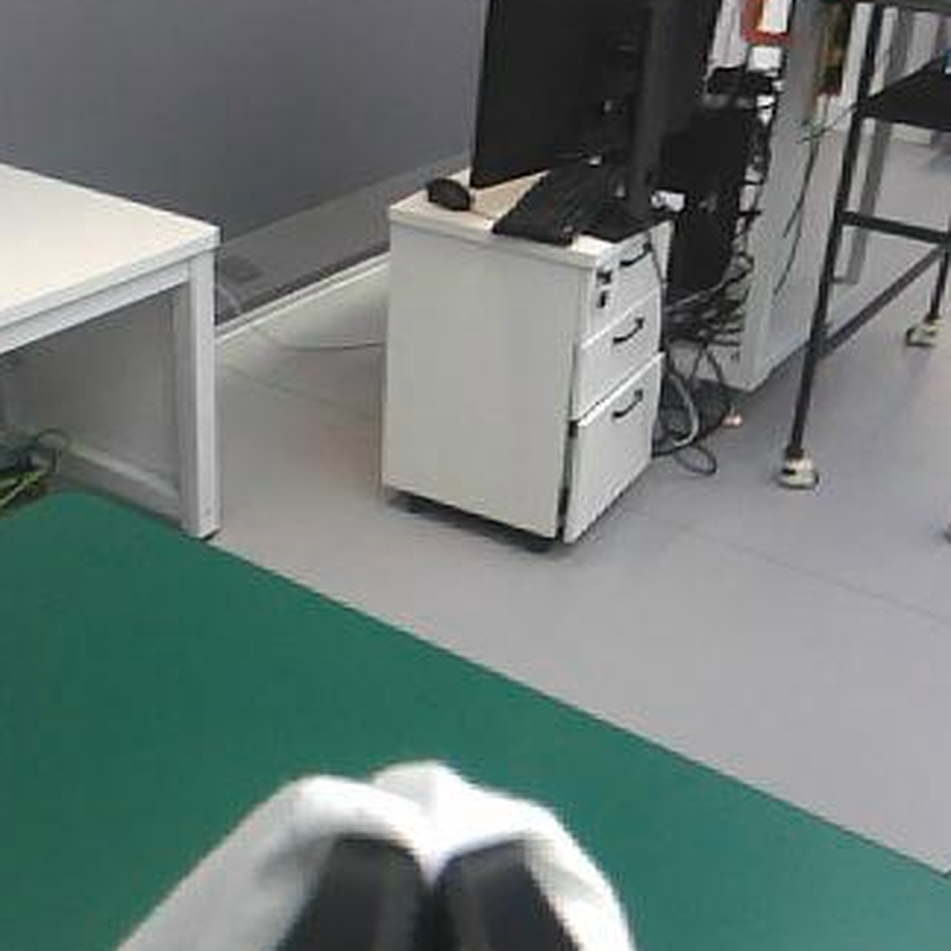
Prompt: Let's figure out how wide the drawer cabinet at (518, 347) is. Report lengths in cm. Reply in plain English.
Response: The span of the drawer cabinet at (518, 347) from edge to edge is 54.0 centimeters.

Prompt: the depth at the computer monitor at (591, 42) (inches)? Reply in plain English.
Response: The range from the camera to the computer monitor at (591, 42) is 99.2 inches.

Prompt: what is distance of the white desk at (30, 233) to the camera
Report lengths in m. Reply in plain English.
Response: The z-distance from the camera to the white desk at (30, 233) is 2.333 meters.

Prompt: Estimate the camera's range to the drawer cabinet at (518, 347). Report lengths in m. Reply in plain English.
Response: The distance between the lens and the drawer cabinet at (518, 347) is 2.503 meters.

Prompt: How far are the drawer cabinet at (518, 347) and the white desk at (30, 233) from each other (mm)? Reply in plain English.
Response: A straight line from the drawer cabinet at (518, 347) to the white desk at (30, 233) would be 828 millimeters long.

